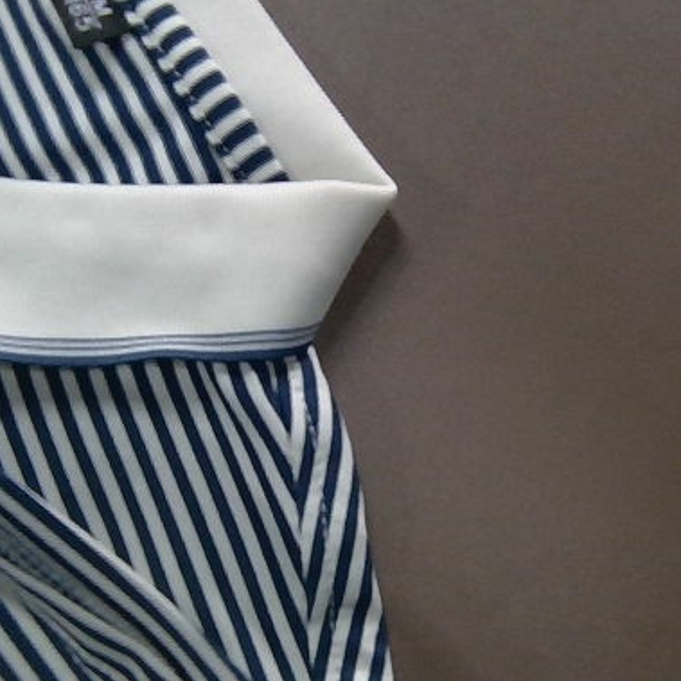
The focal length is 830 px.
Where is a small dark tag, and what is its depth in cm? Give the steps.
Position in the image: (92, 18)
Edges: (63, 23), (112, 1)
Apparent size = sqrt((112 - 63)^2 + (23 - 1)^2) = 54 px
Physical size: about 1.3 cm
Depth = focal length * physical size / apparent size = 830 * 1.3 / 54 = 20.0 cm
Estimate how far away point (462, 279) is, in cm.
19.8
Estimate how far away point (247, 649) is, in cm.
17.9
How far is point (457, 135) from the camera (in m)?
0.20
